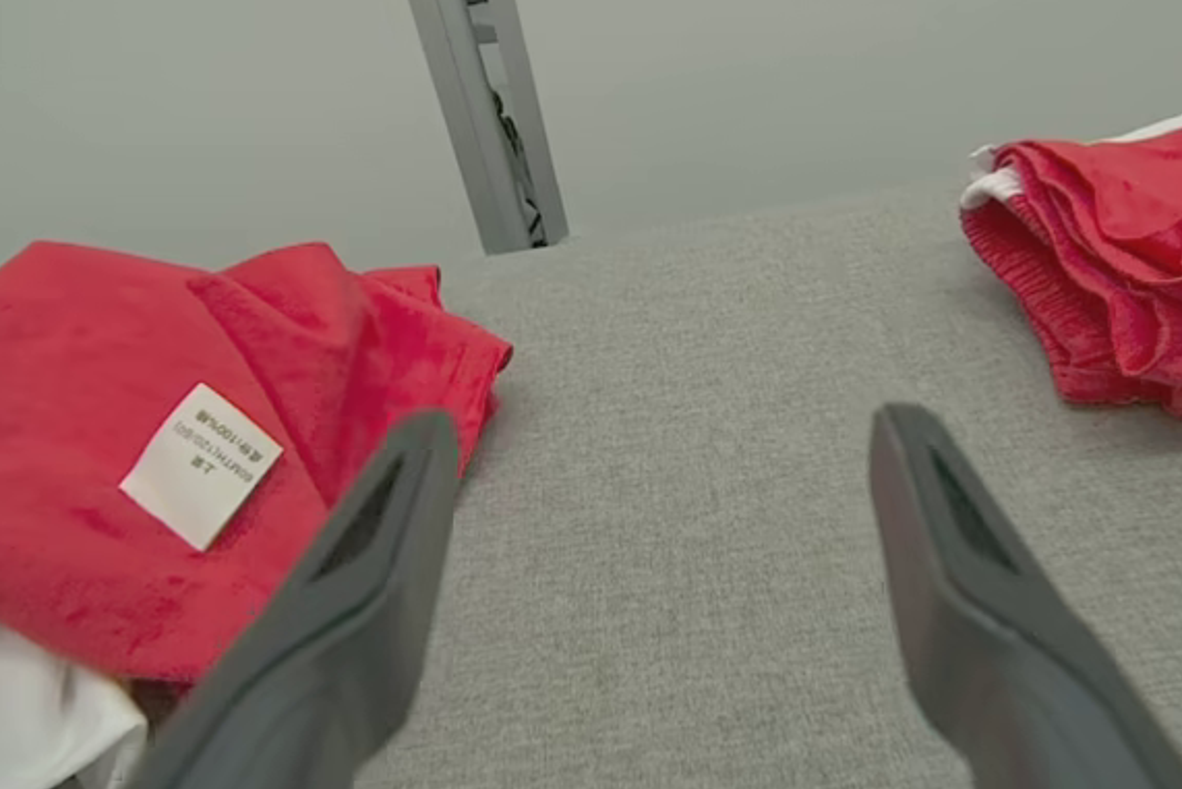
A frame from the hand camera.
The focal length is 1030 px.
[request] how wide is the white care label seen at (205, 460), more than 0.05 m? Reply YES or NO.
[reply] NO.
[request] How far is the white care label seen at (205, 460) from me, looking through this camera? Reply in plain English.
[reply] Relative to the camera, the white care label seen at (205, 460) sits at a depth of 0.240 m.
[request] Quick check: how far is the garment seen at (32, 388) from the white care label seen at (205, 460)? Reply in plain English.
[reply] In the real scene, the garment seen at (32, 388) and the white care label seen at (205, 460) are separated by 0.052 m, point to point.
